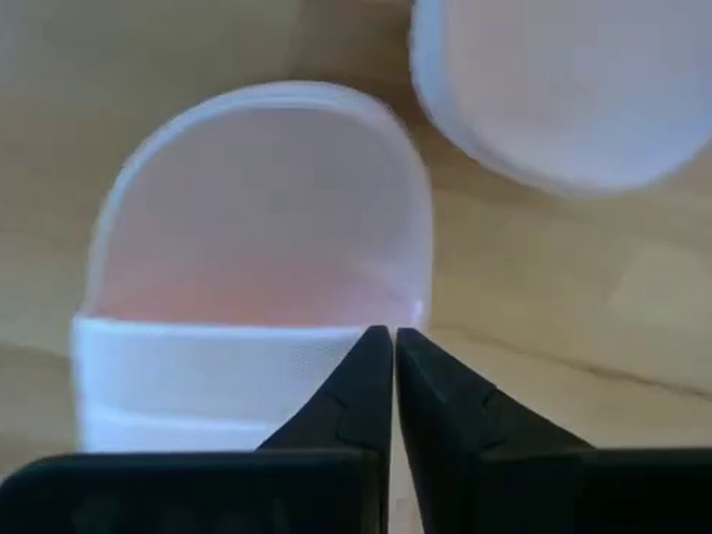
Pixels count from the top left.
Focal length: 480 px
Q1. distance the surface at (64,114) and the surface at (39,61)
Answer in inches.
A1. 0.6 inches

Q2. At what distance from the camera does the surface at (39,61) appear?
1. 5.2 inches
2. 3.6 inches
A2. 1

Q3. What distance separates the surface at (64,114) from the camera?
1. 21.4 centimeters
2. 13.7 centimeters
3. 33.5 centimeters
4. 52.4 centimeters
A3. 2

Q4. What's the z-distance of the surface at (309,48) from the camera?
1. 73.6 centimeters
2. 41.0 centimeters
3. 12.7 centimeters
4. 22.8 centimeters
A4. 3

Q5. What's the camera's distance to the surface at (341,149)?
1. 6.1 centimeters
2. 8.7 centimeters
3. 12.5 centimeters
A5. 3

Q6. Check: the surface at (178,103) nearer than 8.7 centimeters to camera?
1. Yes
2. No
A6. 2

